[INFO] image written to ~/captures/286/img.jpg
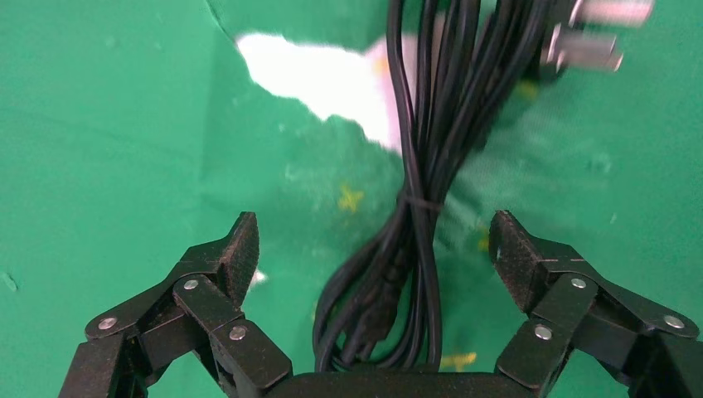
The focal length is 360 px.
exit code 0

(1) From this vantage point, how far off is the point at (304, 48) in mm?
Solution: It's about 169 millimetres away.
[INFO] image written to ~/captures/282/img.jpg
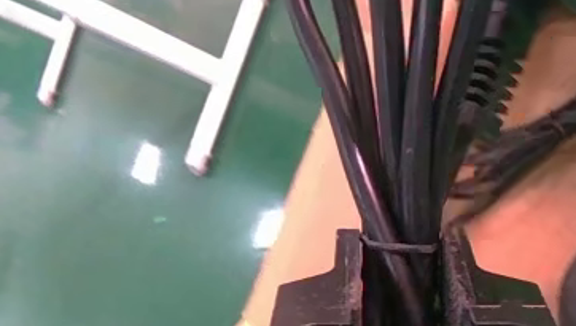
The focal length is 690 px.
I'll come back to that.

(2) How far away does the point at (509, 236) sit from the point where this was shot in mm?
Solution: Close to 321 millimetres.
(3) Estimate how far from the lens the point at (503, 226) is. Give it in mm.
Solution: I'd say 324 millimetres.
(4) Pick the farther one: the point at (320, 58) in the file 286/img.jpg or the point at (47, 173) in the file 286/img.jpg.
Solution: The more distant is the point at (47, 173) in the file 286/img.jpg.
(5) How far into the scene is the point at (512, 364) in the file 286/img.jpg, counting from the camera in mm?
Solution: Estimated at 76 millimetres.
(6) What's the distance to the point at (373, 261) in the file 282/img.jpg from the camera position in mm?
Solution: Looks like 148 millimetres.
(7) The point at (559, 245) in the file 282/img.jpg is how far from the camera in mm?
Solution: That's 301 millimetres.
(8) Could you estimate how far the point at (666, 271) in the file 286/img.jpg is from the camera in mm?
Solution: About 143 millimetres.
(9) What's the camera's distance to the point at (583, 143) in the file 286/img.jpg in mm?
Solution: Maybe 144 millimetres.
